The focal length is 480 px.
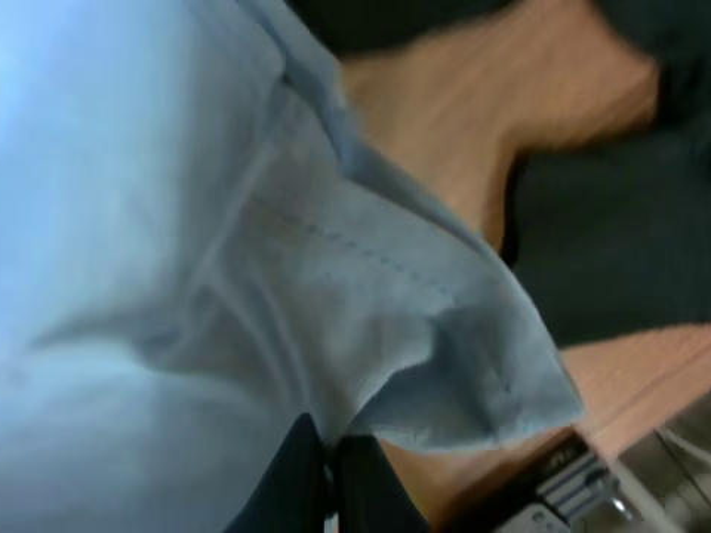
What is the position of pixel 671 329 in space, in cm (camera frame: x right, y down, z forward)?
(21.6, 4.3, 33.9)

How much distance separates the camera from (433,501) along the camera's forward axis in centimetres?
36.6

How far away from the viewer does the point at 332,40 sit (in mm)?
199

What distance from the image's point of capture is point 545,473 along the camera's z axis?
0.360m

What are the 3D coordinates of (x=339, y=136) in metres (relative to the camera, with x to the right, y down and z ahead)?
(-0.007, -0.058, 0.213)

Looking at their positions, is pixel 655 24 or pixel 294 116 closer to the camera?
pixel 294 116

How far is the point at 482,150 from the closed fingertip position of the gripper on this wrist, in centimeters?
19.0

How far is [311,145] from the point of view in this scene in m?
0.210

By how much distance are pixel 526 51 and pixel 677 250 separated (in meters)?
0.159

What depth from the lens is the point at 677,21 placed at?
23.3 centimetres

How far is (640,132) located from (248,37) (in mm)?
208

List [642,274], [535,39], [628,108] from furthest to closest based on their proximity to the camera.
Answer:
[642,274], [628,108], [535,39]

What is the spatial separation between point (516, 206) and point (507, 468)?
0.219 m

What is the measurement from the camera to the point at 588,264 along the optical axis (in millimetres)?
285

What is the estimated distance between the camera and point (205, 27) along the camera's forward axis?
0.186 meters

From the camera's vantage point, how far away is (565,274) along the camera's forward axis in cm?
28.4

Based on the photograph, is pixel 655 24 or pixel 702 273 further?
pixel 702 273

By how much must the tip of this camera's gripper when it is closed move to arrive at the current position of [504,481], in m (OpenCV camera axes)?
(0.118, 0.130, 0.276)

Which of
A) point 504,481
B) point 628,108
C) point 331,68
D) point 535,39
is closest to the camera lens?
point 331,68

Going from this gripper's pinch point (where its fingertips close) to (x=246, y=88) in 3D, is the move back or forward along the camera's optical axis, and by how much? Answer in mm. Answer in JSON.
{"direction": "forward", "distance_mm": 103}

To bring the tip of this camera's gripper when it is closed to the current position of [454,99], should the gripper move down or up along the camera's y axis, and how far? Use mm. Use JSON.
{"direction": "up", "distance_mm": 114}

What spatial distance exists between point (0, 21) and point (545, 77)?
0.233 m

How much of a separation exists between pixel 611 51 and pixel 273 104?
166mm

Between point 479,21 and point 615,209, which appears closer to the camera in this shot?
point 479,21

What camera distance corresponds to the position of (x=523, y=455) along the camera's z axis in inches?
14.35

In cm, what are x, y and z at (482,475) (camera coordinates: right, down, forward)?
(9.4, 15.7, 36.5)

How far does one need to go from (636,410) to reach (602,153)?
0.218 metres
